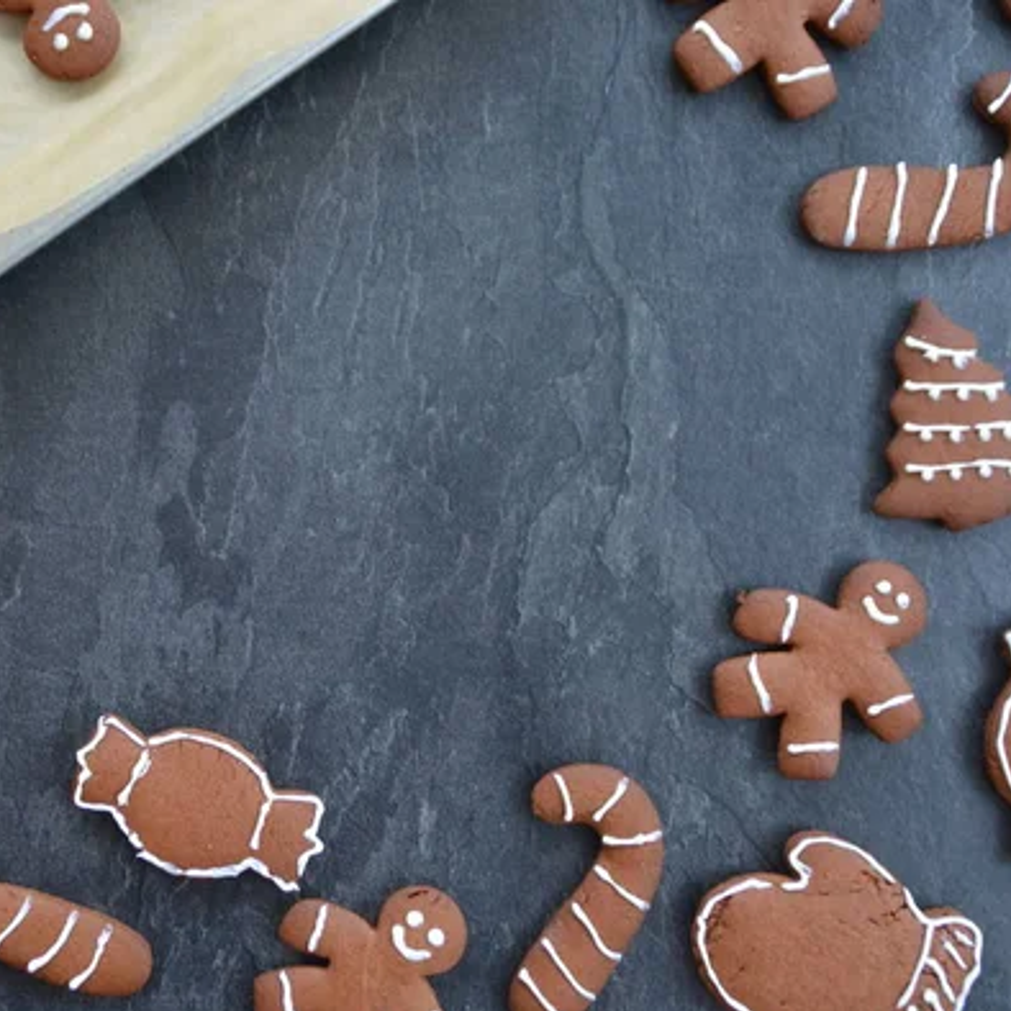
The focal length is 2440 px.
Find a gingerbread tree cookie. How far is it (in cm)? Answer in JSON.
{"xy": [955, 432], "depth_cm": 61.5}
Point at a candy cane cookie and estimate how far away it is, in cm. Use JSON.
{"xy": [953, 186], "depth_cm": 62.2}
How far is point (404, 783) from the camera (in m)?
0.61
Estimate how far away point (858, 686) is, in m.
0.61
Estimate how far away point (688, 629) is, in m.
0.62
